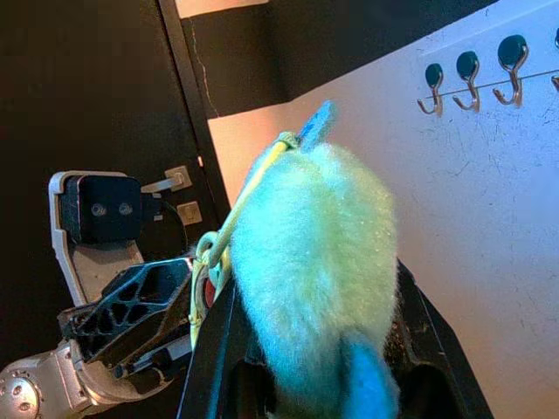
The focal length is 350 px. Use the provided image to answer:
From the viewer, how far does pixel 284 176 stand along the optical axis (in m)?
0.073

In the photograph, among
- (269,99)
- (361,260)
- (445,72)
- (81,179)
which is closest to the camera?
(361,260)

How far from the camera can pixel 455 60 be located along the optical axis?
32.3 centimetres

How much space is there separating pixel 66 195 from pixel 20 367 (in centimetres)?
10.2

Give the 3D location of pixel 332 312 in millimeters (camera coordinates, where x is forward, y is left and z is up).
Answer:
(62, -9, -19)

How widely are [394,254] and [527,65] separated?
267 millimetres

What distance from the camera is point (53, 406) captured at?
0.183 m

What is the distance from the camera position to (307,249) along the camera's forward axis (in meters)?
0.066

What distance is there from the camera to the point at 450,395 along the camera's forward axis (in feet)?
0.204

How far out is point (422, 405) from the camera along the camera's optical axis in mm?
65

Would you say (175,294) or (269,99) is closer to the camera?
(175,294)

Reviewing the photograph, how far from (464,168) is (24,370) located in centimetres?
37.5

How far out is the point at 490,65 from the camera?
0.939 feet

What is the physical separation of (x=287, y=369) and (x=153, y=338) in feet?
0.321

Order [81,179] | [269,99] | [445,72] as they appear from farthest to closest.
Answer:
1. [269,99]
2. [445,72]
3. [81,179]

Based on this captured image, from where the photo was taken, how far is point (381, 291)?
67mm

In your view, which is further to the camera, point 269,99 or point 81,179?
point 269,99

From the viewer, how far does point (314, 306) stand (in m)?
0.063

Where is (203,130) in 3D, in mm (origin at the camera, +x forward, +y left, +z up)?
(845, 183, 179)

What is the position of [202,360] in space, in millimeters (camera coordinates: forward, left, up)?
(67, 15, -30)

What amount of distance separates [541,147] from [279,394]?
0.281m

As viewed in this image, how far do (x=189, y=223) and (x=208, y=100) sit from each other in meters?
0.310

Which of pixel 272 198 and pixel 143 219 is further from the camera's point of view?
pixel 143 219
